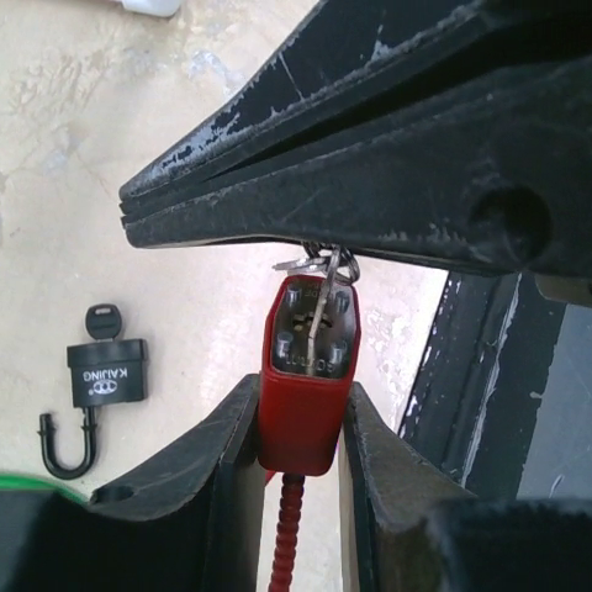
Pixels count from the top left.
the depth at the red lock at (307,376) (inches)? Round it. 4 inches
